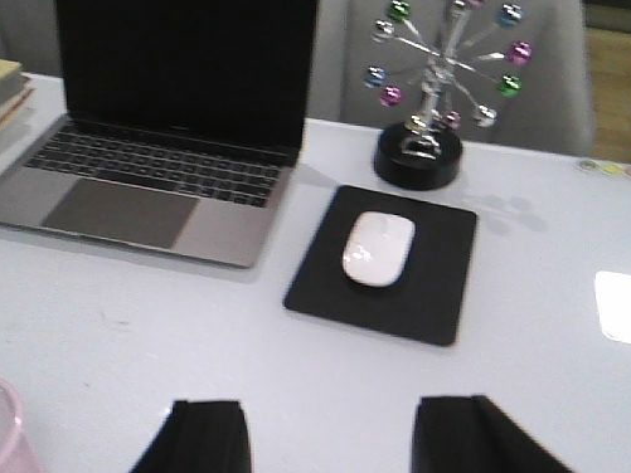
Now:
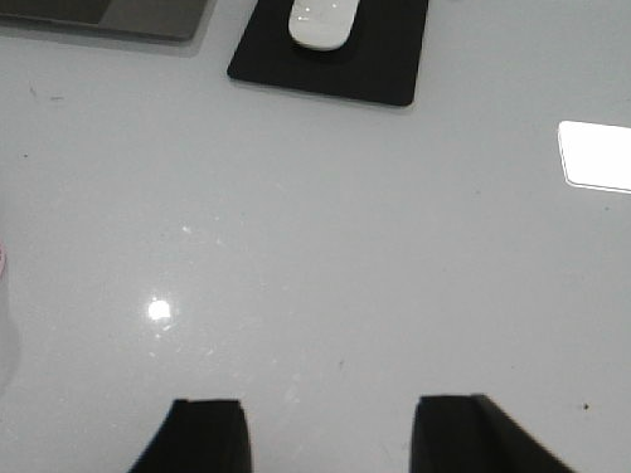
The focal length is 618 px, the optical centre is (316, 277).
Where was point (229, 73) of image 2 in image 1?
[286, 304]
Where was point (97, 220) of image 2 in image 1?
hidden
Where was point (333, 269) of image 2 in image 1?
out of view
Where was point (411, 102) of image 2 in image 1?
[453, 343]
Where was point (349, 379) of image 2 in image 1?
out of view
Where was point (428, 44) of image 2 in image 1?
[474, 284]
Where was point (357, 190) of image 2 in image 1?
[400, 443]
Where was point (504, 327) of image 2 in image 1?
out of view
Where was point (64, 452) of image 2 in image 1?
out of view
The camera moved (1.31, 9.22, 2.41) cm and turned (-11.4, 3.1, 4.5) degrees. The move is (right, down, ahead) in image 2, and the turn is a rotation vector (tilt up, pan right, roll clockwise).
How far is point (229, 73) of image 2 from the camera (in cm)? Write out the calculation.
In image 1: (286, 304)
Lens distortion: small
Corrected for the turn = (286, 304) rotated by (11.4, -3.1, -4.5) degrees = (249, 184)
Disparity in y = 184 - 73 = 111 px
Pixels from centre = 184 - 277 = -93 px
Depth = (focal length · move down - pixels from centre · move ahead) / disparity = (618 · 9.22 - (-93) · 2.41) / 111 = (5697.96 - (-224.13)) / 111 = 5922.09 / 111 = 53.4 cm
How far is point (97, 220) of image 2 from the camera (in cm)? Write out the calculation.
In image 1: hidden, so can't triangulate
Depth ≈ 44.1 cm
